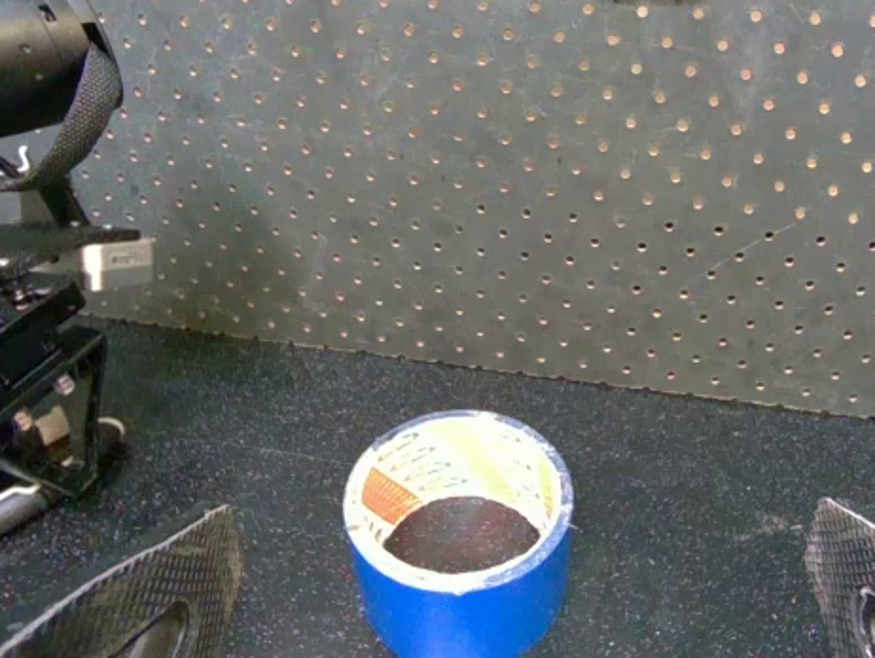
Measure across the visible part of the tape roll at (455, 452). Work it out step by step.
Physical size ~ 7.6 cm
Edges: (349, 533), (569, 533)
Apparent size = 569 - 349 = 220 px
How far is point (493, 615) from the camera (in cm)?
20.3
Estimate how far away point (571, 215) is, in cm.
33.5
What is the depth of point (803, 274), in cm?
31.9
